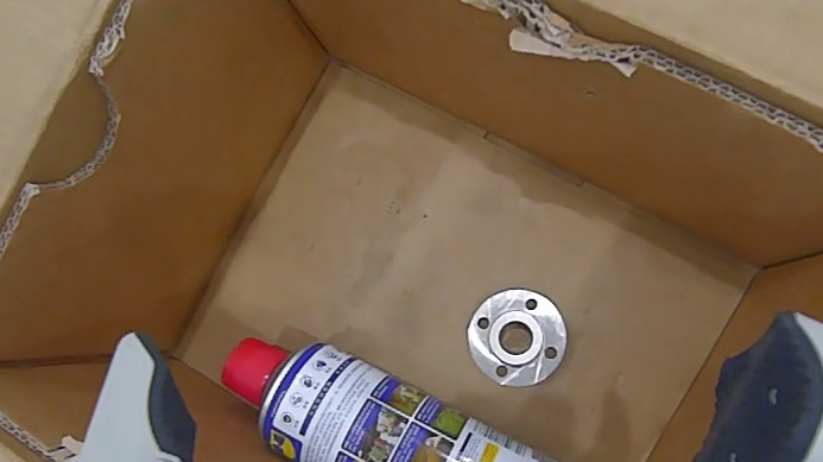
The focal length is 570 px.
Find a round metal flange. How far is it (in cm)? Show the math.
Location: (514, 331)
Endpoints: (467, 337), (567, 337)
Size in pixels = 567 - 467 = 100 px
Real size ≈ 5.8 cm
Depth = focal length × real size / size in pixels = 570 × 5.8 / 100 = 33.1 cm
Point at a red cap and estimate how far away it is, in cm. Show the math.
Location: (251, 362)
Endpoints: (236, 394), (266, 342)
Size in pixels = √((266 - 236)² + (394 - 342)²) = 60 px
Real size ≈ 3.2 cm
Depth = focal length × real size / size in pixels = 570 × 3.2 / 60 = 30.4 cm
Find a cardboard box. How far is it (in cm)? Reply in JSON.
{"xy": [683, 27], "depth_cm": 17.3}
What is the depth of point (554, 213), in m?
0.333
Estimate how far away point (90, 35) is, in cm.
20.8
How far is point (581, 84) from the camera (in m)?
0.217
